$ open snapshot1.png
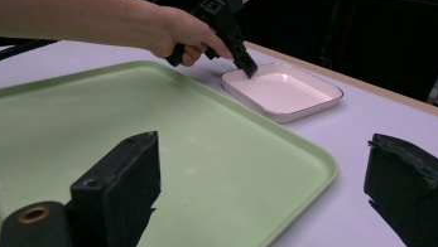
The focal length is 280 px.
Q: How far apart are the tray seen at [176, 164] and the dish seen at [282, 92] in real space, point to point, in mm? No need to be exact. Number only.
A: 233
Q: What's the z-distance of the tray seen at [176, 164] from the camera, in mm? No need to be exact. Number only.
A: 276
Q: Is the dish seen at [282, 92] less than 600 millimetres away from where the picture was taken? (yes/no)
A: Yes
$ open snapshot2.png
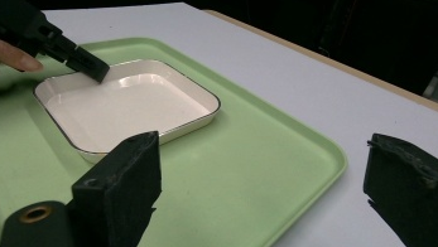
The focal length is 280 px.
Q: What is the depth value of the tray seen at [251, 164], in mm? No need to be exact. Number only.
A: 254
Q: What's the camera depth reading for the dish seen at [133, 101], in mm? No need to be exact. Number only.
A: 320
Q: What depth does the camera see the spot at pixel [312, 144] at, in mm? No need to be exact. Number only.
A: 286
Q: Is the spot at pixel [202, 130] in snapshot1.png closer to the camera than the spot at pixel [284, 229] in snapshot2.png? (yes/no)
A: No
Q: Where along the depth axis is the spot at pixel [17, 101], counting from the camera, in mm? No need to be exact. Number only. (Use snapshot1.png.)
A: 367
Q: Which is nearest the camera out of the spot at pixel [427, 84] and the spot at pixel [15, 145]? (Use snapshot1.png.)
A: spot at pixel [15, 145]
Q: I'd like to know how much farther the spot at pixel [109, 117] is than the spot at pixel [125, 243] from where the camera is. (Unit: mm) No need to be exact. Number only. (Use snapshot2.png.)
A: 219
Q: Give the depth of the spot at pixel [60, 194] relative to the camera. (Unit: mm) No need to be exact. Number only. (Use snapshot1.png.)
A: 240
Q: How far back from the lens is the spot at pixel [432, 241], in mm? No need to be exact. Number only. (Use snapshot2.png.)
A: 64
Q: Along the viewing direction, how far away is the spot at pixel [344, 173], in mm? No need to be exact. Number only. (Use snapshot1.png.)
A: 279
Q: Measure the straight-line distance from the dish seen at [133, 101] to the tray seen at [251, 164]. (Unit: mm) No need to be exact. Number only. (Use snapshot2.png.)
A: 157
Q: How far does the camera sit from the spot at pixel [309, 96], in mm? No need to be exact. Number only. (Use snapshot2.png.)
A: 385
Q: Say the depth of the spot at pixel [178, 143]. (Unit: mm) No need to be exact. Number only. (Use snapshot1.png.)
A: 305
